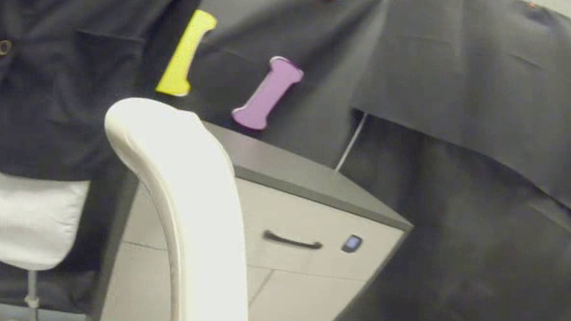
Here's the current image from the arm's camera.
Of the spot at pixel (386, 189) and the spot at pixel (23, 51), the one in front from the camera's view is the spot at pixel (23, 51).
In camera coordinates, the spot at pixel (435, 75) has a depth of 0.94 meters.
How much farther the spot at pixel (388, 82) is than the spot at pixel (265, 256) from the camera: 0.61 meters.
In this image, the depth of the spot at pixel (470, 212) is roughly 0.78 meters.
